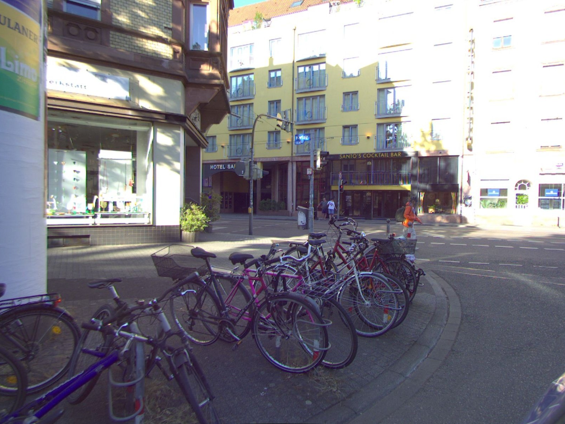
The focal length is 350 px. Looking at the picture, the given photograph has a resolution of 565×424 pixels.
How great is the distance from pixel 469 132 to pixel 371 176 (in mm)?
7417

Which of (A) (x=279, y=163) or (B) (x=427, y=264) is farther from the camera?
(A) (x=279, y=163)

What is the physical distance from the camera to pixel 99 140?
13507 millimetres

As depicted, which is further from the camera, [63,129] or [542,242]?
[542,242]

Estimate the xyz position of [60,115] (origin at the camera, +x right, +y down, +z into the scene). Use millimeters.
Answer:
(-5985, -2521, 9414)

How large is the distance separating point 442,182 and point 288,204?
42.4 feet

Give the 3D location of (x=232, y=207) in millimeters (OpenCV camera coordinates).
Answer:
(-5783, -449, 40489)

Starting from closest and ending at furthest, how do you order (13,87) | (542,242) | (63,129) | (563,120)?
(13,87), (63,129), (542,242), (563,120)

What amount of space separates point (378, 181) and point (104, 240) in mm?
23108

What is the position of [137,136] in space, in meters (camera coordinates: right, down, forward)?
(-4.23, -2.12, 10.20)

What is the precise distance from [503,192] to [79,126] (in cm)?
3141

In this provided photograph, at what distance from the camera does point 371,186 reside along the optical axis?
28.1m

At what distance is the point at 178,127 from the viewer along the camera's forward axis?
981 cm

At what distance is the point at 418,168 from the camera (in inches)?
1065

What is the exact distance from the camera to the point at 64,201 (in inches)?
360

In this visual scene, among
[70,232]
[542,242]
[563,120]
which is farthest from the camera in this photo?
[563,120]

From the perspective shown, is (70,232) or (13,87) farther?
(70,232)

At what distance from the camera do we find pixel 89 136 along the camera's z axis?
1266 centimetres

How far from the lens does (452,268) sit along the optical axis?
803 cm

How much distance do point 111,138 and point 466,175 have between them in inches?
934

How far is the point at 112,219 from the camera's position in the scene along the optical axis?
29.7ft

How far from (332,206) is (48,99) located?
25.5m

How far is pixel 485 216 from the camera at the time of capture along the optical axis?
25462mm
